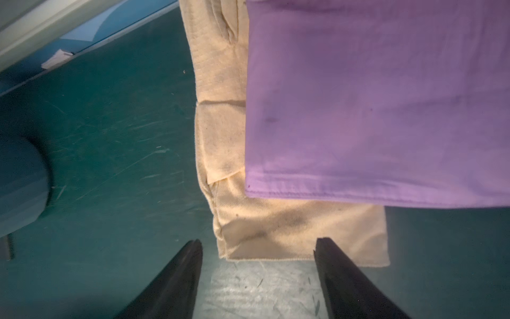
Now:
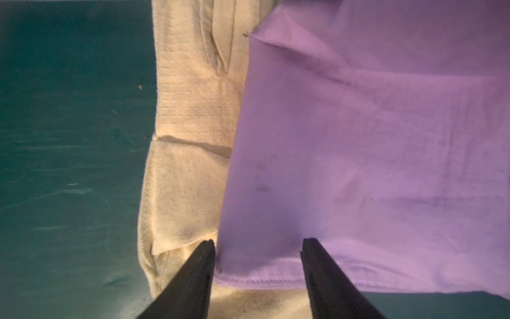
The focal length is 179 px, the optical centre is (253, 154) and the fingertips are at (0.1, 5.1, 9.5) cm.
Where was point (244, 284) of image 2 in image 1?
[267, 195]
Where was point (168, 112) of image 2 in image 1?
[202, 82]
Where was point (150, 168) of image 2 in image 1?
[197, 125]
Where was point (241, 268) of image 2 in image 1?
[264, 183]
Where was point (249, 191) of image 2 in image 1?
[261, 123]
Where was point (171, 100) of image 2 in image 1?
[203, 73]
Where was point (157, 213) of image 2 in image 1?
[206, 154]
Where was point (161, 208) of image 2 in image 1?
[208, 151]
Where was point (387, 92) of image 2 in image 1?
[386, 3]
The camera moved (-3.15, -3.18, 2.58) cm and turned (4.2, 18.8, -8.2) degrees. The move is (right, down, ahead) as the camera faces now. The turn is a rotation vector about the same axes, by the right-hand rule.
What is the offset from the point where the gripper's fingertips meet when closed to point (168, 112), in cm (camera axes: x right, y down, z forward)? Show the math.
In image 1: (202, 82)
Lens distortion: small, but non-square pixels can throw off triangulation
Depth: about 11.2 cm
Right of the camera: about -5.3 cm
Down from the camera: about -2.4 cm
Offset = (right, down, depth) - fingertips = (-5.3, -2.4, 11.2) - (0.1, 5.1, 9.5) = (-5.4, -7.5, 1.7) cm
Between the fingers? no
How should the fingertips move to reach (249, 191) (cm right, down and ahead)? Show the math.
In image 1: (261, 123)
Lens distortion: small, but non-square pixels can throw off triangulation
Depth: about 11.3 cm
Right of the camera = (x - centre x) * depth / focal length = (249 - 253) * 11.3 / 179 = -0.3 cm
Down from the camera = (y - centre y) * depth / focal length = (191 - 154) * 11.3 / 179 = 2.3 cm
Offset = (right, down, depth) - fingertips = (-0.3, 2.3, 11.3) - (0.1, 5.1, 9.5) = (-0.4, -2.8, 1.8) cm
Between the fingers? no
